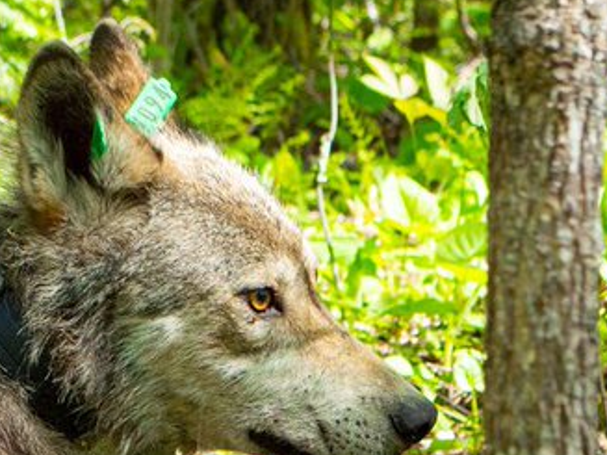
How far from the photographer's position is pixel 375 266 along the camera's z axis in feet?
46.2

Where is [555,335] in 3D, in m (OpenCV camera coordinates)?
(0.37, 0.16, 4.15)

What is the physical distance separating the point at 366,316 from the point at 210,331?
19.0ft

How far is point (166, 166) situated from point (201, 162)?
0.39 m

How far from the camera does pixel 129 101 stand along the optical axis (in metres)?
8.83

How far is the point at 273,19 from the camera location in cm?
2225

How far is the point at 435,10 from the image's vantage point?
23372mm

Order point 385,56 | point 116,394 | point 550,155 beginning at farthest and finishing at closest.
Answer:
point 385,56 → point 116,394 → point 550,155

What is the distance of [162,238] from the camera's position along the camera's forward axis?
823 centimetres

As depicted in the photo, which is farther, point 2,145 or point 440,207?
point 440,207

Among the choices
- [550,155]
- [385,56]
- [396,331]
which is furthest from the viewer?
[385,56]

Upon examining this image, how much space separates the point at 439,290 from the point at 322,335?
5245 millimetres

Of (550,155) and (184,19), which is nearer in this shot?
(550,155)

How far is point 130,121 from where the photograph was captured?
8.31m

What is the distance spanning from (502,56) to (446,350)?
9137 millimetres

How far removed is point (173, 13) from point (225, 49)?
672mm

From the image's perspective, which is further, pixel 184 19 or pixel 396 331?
pixel 184 19

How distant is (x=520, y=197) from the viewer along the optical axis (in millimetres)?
4181

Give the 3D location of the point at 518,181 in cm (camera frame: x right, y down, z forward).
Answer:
(31, -7, 419)

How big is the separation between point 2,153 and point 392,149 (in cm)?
1316

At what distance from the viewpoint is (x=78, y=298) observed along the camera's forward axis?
26.3 ft

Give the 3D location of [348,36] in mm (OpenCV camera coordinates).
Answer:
(349, -1497, 22523)

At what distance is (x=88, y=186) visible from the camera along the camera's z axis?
324 inches
